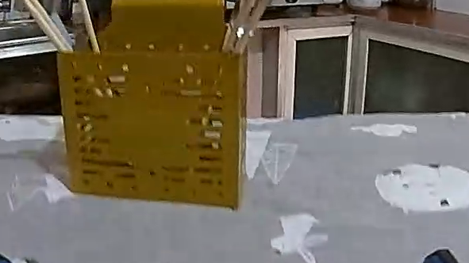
* **the basket at [154, 125] width (real):** 153 millimeters.
* **Euclidean distance the wooden chopstick at [35, 7] to the basket at [154, 125]:** 136 millimeters.
* **camera-to-basket at [154, 125] distance:** 392 millimeters.
* **the wooden chopstick at [35, 7] camera depth:** 365 millimeters.
